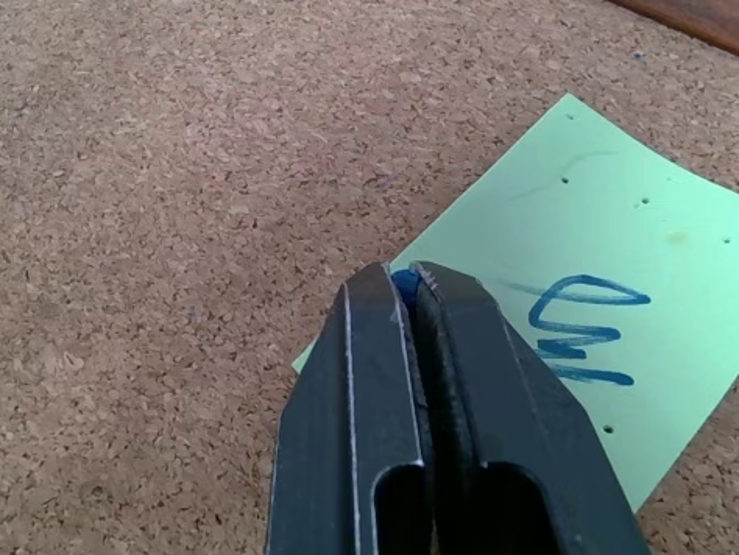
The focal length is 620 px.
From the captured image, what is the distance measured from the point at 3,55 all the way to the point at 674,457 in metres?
0.168

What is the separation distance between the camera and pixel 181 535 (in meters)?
0.091

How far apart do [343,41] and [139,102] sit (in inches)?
1.93

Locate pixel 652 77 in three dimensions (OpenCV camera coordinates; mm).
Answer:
(59, -42, 131)

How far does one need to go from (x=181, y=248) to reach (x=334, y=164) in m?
0.035

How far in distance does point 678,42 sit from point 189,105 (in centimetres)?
10.8

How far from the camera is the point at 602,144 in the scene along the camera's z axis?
0.399ft

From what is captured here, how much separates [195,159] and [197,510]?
0.229 feet

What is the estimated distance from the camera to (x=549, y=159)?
12.1 cm

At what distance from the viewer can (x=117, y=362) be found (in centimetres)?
10.5

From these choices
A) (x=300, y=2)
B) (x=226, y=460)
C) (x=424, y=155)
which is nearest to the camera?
(x=226, y=460)

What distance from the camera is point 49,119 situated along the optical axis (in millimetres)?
134

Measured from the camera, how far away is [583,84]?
13.1 centimetres

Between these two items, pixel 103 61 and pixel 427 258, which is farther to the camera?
pixel 103 61

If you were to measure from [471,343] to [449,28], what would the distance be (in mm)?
94

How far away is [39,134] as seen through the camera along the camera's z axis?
5.18 inches

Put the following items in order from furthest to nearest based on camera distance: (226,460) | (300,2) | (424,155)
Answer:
1. (300,2)
2. (424,155)
3. (226,460)

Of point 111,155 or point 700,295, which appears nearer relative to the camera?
point 700,295

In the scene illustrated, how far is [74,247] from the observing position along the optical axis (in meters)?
0.117

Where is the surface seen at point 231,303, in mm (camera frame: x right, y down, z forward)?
(-25, 5, 109)

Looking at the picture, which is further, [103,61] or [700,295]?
[103,61]

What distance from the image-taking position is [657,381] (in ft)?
0.324

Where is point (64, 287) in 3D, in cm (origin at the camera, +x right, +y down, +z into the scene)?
(-5.8, 0.2, 11.2)
